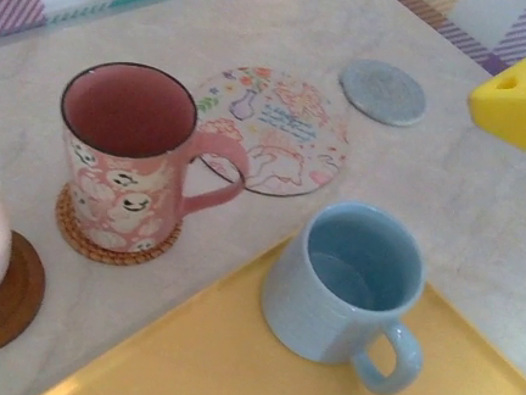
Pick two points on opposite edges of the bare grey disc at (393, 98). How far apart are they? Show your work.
Physical size ≈ 10.7 cm
Endpoints: (344, 69), (422, 116)
Size in pixels = sqrt((422 - 344)^2 + (116 - 69)^2) = 91 px
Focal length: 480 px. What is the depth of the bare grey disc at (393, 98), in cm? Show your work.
Distance = focal length * physical size / size in pixels = 480 * 10.7 / 91 = 56.4 cm
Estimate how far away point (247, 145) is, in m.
0.481
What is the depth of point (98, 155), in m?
0.288
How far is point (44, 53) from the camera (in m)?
0.497
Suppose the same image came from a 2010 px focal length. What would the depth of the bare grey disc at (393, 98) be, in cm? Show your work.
Distance = focal length * physical size / size in pixels = 2010 * 10.7 / 91 = 236.3 cm
